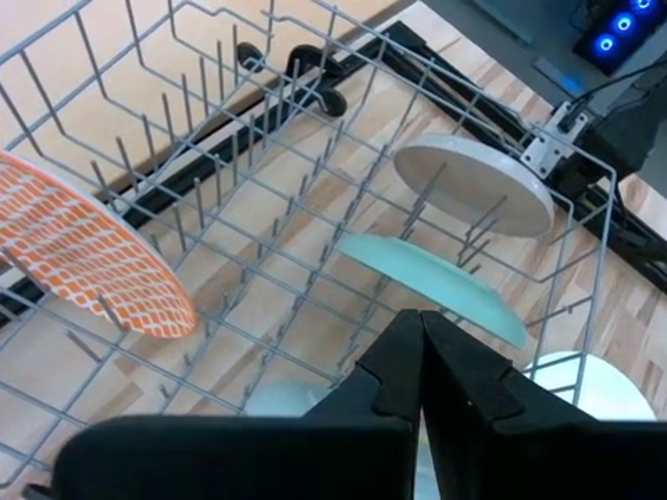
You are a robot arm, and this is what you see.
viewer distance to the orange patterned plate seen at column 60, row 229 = 34.0 cm
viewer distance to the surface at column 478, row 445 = 6.0 cm
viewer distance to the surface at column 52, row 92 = 56.8 cm
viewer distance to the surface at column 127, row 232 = 29.2 cm
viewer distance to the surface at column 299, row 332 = 50.2 cm
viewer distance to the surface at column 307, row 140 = 61.1 cm
